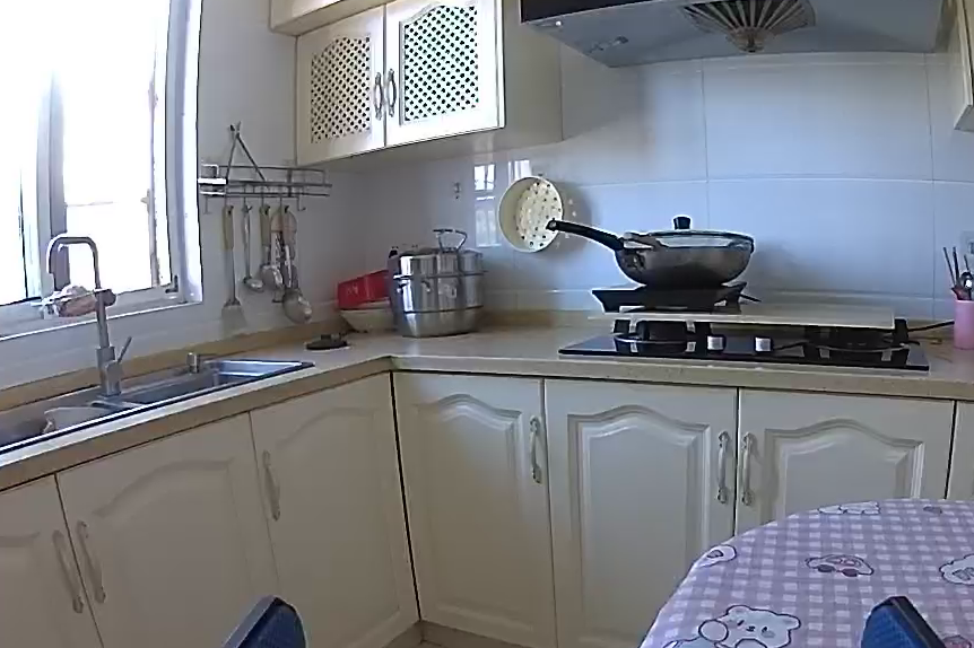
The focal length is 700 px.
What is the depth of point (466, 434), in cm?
157.1
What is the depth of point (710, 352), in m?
1.397
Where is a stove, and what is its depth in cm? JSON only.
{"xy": [724, 339], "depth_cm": 141.8}
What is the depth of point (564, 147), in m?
1.934
